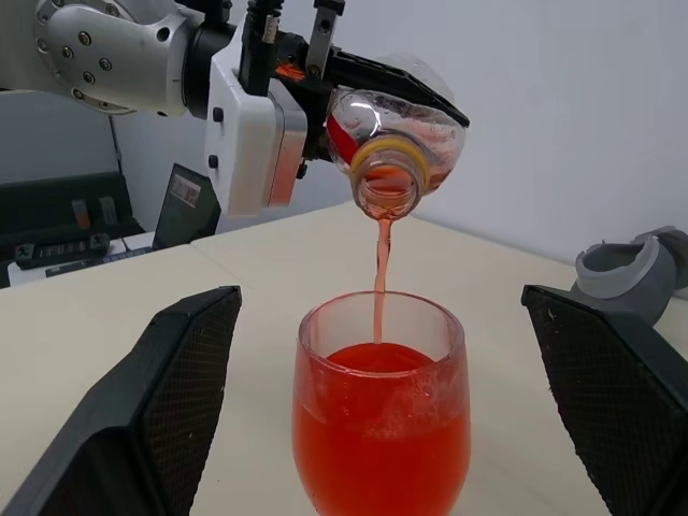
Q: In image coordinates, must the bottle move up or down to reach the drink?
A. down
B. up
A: A
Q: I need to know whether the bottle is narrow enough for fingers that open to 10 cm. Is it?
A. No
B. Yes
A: B
